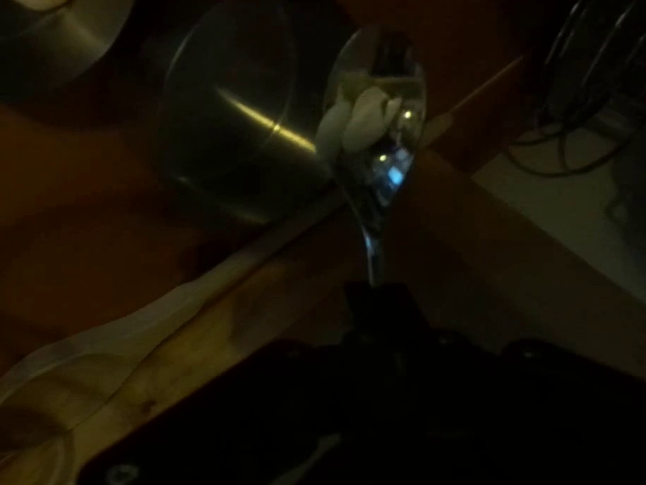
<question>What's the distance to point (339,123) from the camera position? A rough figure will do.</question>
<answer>16 cm.</answer>
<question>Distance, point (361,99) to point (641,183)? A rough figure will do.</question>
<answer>35 cm.</answer>
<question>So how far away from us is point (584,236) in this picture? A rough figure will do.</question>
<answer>41 cm.</answer>
